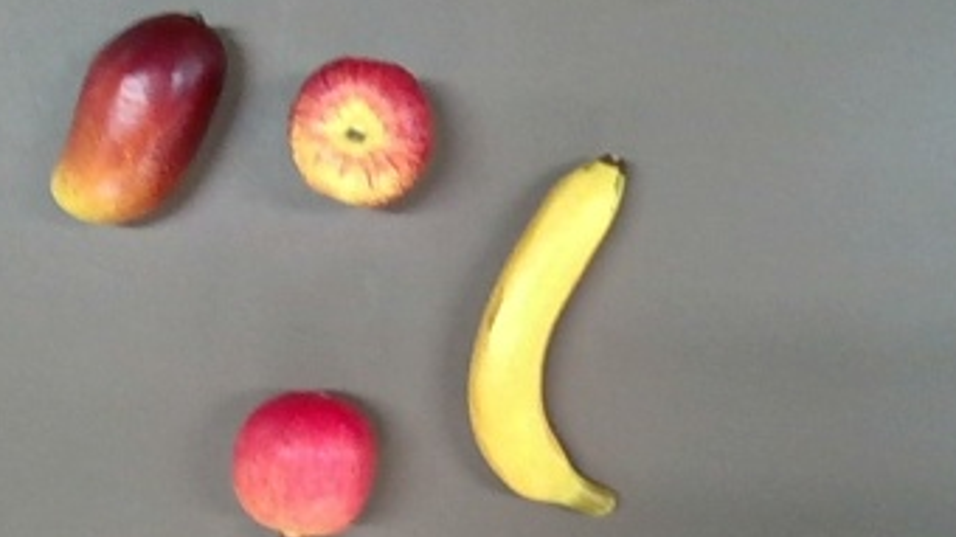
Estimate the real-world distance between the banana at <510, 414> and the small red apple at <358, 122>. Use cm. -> I'd say 16.9 cm.
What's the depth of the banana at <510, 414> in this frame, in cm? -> It's about 57.3 cm away.
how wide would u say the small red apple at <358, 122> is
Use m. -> That'd be about 0.069 m.
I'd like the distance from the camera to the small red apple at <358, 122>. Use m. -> 0.529 m from the camera.
